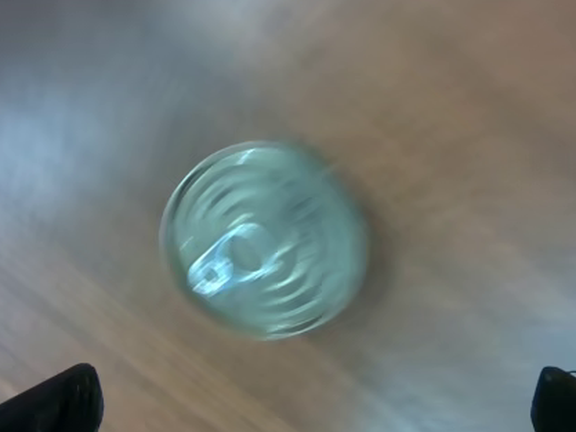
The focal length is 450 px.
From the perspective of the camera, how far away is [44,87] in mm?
208

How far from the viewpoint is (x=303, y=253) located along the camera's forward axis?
0.666 feet

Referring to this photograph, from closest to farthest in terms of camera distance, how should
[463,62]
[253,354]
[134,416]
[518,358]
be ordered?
[463,62] → [518,358] → [253,354] → [134,416]

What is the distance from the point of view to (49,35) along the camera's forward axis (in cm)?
20.2

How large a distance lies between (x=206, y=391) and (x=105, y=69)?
6.41 inches

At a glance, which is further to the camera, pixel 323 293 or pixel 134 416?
pixel 134 416

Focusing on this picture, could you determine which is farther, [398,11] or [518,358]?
[518,358]

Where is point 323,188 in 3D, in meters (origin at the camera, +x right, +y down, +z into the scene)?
(0.016, -0.012, 0.194)

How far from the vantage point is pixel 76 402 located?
3.47 inches

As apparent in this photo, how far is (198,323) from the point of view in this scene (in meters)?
0.224

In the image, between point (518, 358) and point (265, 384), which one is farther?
point (265, 384)

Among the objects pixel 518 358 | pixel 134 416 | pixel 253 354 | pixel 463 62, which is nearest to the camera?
pixel 463 62

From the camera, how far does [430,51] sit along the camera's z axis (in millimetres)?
171

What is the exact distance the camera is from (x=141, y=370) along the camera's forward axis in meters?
0.239

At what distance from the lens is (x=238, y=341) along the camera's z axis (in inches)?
8.75

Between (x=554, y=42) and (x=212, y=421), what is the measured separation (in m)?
0.237

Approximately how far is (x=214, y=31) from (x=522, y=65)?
122 mm

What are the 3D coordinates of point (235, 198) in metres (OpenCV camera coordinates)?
(-0.023, -0.008, 0.203)

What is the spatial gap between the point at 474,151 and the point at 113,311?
0.618ft

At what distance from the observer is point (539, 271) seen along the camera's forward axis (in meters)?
0.183

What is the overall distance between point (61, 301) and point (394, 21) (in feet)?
0.685

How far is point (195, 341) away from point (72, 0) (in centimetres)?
16.4

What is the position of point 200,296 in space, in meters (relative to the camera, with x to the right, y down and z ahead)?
(-0.042, 0.039, 0.220)
